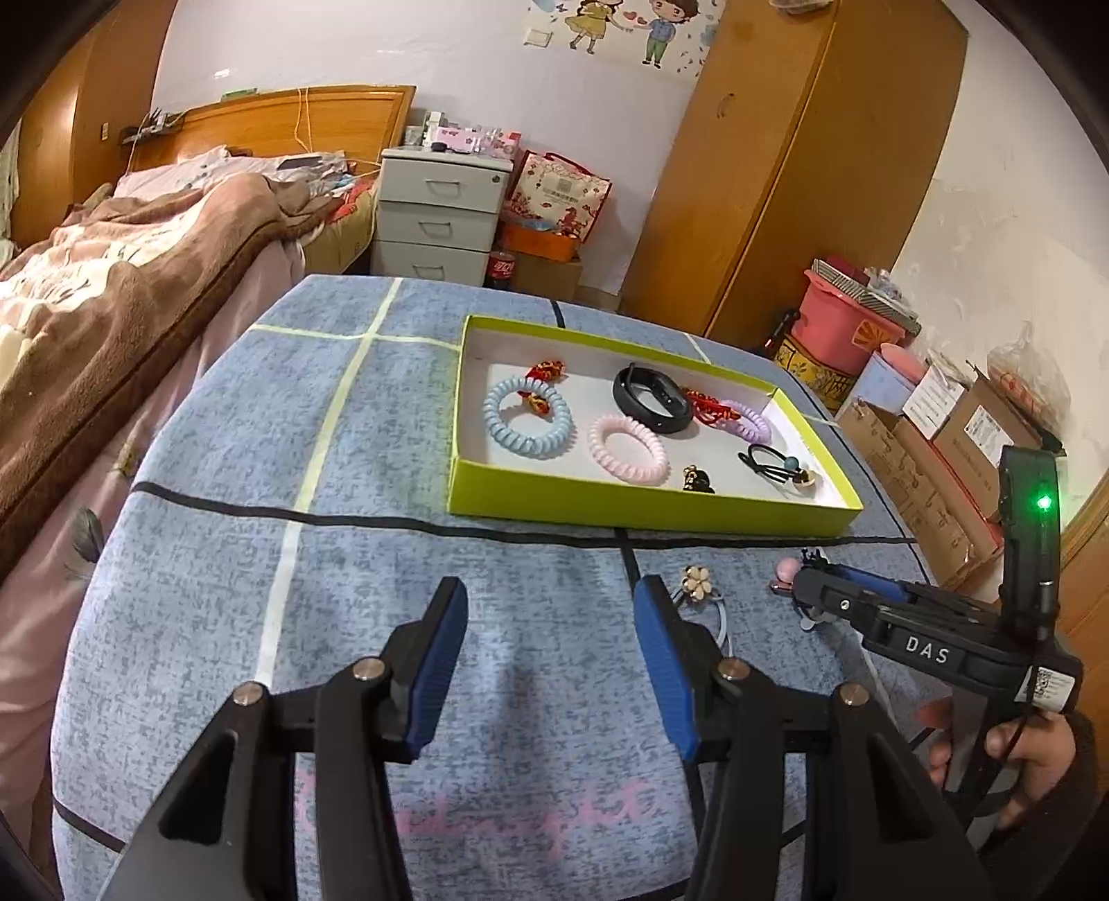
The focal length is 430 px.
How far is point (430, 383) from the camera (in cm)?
25.9
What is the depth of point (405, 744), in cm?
6.1
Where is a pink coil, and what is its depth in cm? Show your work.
Position in the image: (617, 467)
Edge pixels: (592, 426), (666, 476)
Size in pixels = √((666 − 592)² + (476 − 426)²) = 89 px
Real size ≈ 5.4 cm
Distance from the camera = focal length × real size ÷ size in pixels = 430 × 5.4 ÷ 89 = 26.1 cm
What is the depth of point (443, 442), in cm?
22.7
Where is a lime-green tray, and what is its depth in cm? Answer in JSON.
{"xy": [483, 489], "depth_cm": 18.3}
